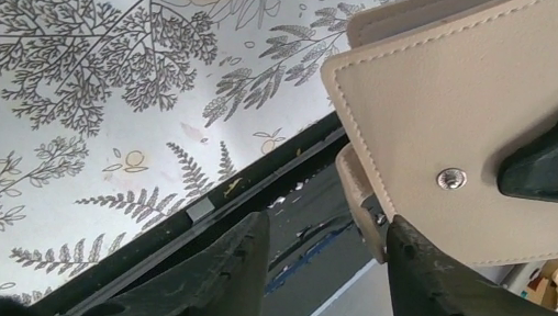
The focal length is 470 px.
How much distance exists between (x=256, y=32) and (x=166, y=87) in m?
0.049

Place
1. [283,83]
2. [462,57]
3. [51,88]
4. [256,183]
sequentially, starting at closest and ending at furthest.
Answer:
[462,57], [51,88], [283,83], [256,183]

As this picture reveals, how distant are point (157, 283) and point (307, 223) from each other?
217 millimetres

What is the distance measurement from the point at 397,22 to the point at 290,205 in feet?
0.583

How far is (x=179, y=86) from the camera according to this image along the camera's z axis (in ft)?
0.678

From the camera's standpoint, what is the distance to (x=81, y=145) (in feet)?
0.627

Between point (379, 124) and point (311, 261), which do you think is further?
point (311, 261)

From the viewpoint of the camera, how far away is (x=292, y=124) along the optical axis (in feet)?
0.851

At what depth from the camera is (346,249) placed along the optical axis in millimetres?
342

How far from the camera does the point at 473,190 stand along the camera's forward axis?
141 millimetres

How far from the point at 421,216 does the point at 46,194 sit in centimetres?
14.0

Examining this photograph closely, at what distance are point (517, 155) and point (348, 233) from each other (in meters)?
0.210

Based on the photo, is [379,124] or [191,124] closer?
[379,124]

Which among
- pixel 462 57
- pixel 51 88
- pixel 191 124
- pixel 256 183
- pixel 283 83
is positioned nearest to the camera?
pixel 462 57

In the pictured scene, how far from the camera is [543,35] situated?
0.114 m

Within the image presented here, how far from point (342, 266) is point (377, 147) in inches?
9.09

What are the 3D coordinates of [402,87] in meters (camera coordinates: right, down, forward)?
(0.033, -0.019, 0.123)

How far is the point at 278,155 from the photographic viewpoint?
268mm

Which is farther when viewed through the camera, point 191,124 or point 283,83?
point 283,83

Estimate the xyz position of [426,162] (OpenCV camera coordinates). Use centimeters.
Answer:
(4.4, 0.1, 13.6)

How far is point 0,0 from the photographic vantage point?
156 millimetres

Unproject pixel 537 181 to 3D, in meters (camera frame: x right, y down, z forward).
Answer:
(0.079, 0.007, 0.137)

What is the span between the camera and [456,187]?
0.460ft
